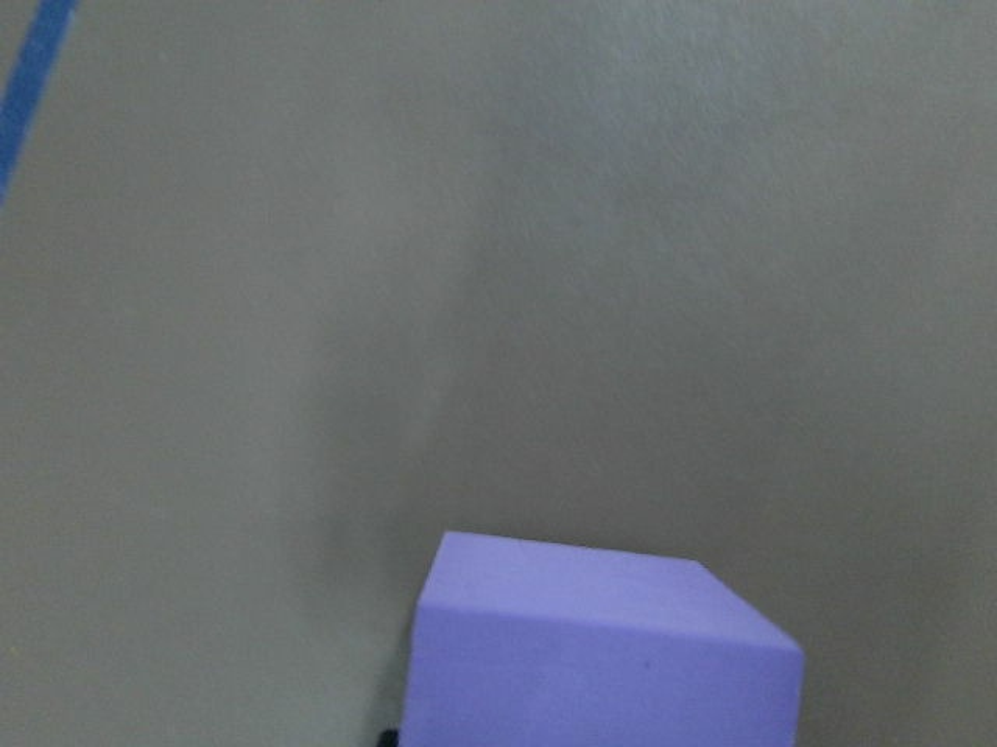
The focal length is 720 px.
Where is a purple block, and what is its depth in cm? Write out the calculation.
Position in the image: (549, 645)
Opposite edges: (413, 639), (790, 639)
Span in the image = 790 - 413 = 377 px
True span ≈ 6.0 cm
Depth = focal length × true span / span in the image = 720 × 6.0 / 377 = 11.5 cm
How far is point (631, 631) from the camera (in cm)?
11.0
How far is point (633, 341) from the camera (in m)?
0.183
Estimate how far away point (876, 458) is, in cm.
18.1
